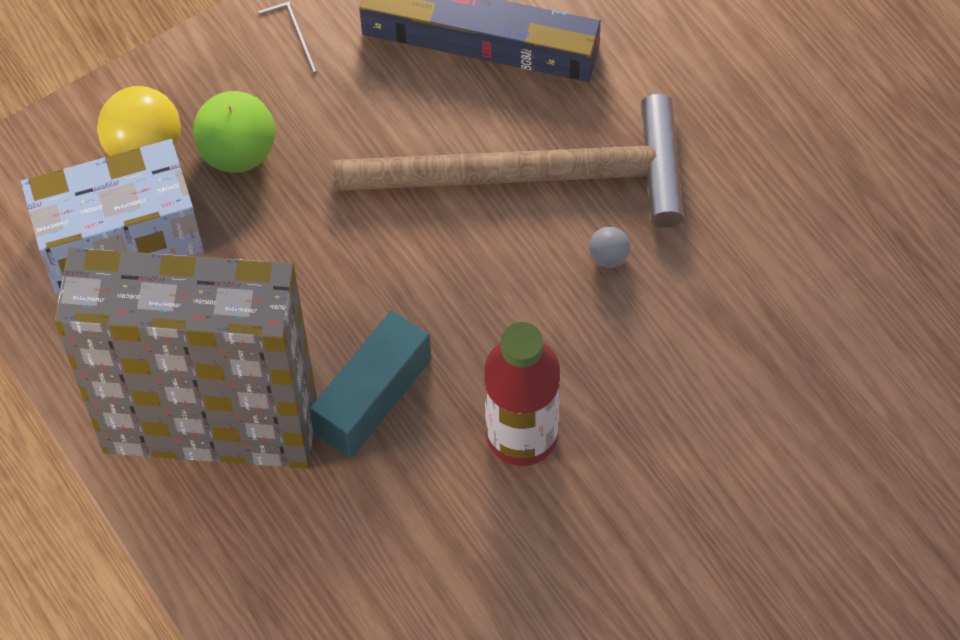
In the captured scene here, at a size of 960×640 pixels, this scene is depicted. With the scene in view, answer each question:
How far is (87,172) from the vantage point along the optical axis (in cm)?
194.9

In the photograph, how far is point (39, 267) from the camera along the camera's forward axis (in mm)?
1999

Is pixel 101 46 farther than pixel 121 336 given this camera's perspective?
Yes

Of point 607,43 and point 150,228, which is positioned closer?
point 150,228

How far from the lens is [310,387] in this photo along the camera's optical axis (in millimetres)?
1891

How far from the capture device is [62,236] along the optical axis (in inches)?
75.73

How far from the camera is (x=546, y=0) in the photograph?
210.9cm

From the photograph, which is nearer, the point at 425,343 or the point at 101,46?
the point at 425,343

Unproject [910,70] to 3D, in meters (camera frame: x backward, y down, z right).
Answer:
(-2.071, -0.207, 0.358)

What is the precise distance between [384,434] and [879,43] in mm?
541

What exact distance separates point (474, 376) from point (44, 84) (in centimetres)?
136.4

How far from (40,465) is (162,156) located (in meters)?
1.036

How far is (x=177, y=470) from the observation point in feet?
6.287

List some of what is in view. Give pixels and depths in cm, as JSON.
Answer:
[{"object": "hammer", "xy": [542, 166], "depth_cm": 200.7}, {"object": "block", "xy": [371, 384], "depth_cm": 189.6}]

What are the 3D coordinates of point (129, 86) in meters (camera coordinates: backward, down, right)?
(-2.076, -0.195, -0.292)

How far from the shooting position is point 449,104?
6.769 ft

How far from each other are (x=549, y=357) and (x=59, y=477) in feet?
4.025

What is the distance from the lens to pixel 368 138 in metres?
2.049
